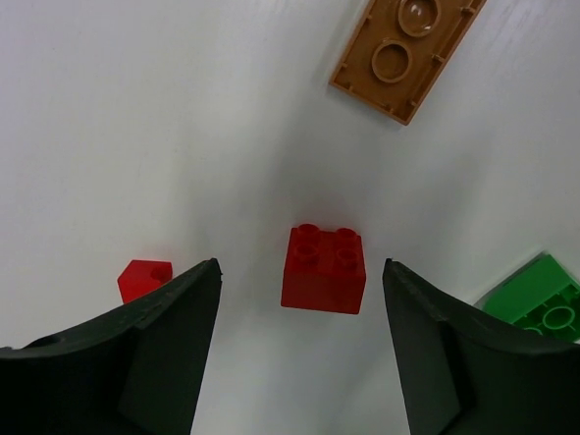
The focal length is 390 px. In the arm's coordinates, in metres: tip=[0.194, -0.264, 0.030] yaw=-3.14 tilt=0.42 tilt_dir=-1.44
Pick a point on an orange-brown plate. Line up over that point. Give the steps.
Orange-brown plate: pixel (412, 37)
Going straight down, the gripper lands at: (300, 268)
Gap right in the image ~ 0.037 m
Gap up in the image ~ 0.081 m
Image right, in the arm's axes = (cos(yaw), sin(yaw)) = (cos(-3.14), sin(-3.14)) = (-1.000, -0.002)
Image up, in the arm's axes = (-sin(yaw), cos(yaw)) = (0.002, -1.000)
Move = gap right * image right + gap up * image up = 0.037 * (-1.000, -0.002) + 0.081 * (0.002, -1.000) = (-0.037, -0.081) m
Goal = tip + move = (0.194, -0.264) + (-0.037, -0.081) = (0.157, -0.345) m
Length of the move = sqrt((-0.037)**2 + (-0.081)**2) = 0.089 m
Lined up before moving (within 0.02 m)? 0.089 >= 0.02, so no
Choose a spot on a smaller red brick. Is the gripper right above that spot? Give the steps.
Smaller red brick: pixel (143, 279)
Going straight down, the gripper lands at: (300, 268)
Gap right in the image ~ -0.071 m
Gap up in the image ~ -0.016 m
Image right, in the arm's axes = (cos(yaw), sin(yaw)) = (cos(-3.14), sin(-3.14)) = (-1.000, -0.002)
Image up, in the arm's axes = (-sin(yaw), cos(yaw)) = (0.002, -1.000)
Move = gap right * image right + gap up * image up = -0.071 * (-1.000, -0.002) + (-0.016) * (0.002, -1.000) = (0.071, 0.016) m
Goal = tip + move = (0.194, -0.264) + (0.071, 0.016) = (0.265, -0.248) m
Length of the move = sqrt(0.071**2 + 0.016**2) = 0.073 m
Lined up (within 0.02 m)? 0.073 >= 0.02, so no
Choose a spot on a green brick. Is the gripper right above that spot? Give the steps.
Green brick: pixel (545, 304)
Going straight down, the gripper lands at: (300, 268)
Gap right in the image ~ 0.103 m
Gap up in the image ~ -0.022 m
Image right, in the arm's axes = (cos(yaw), sin(yaw)) = (cos(-3.14), sin(-3.14)) = (-1.000, -0.002)
Image up, in the arm's axes = (-sin(yaw), cos(yaw)) = (0.002, -1.000)
Move = gap right * image right + gap up * image up = 0.103 * (-1.000, -0.002) + (-0.022) * (0.002, -1.000) = (-0.103, 0.022) m
Goal = tip + move = (0.194, -0.264) + (-0.103, 0.022) = (0.091, -0.242) m
Length of the move = sqrt((-0.103)**2 + 0.022**2) = 0.105 m
Lined up (within 0.02 m)? 0.105 >= 0.02, so no
